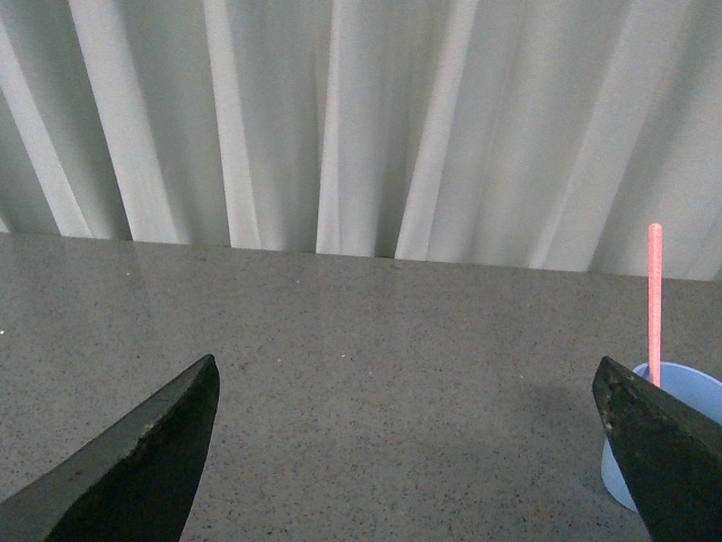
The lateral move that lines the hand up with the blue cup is 0.25 metres right.
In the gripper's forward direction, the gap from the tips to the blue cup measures 0.17 metres.
